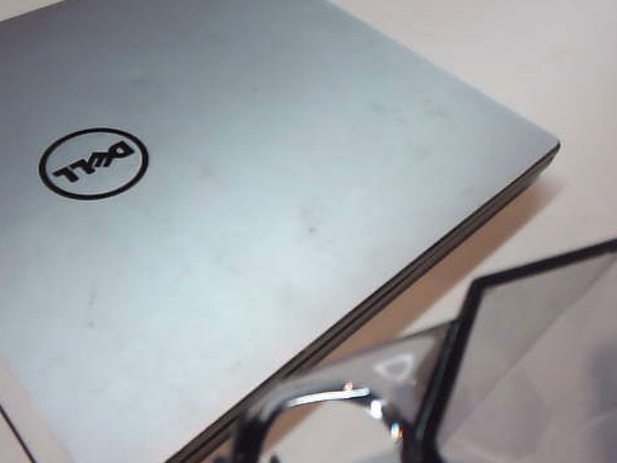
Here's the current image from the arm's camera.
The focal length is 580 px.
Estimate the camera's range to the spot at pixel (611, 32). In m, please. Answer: About 0.360m
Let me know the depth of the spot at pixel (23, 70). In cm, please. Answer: About 25.9cm
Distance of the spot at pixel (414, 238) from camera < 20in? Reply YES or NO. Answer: YES
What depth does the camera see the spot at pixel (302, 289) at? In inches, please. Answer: About 7.6in
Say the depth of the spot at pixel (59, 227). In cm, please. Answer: About 20.3cm
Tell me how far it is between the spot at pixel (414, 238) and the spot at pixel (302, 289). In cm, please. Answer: About 4.8cm
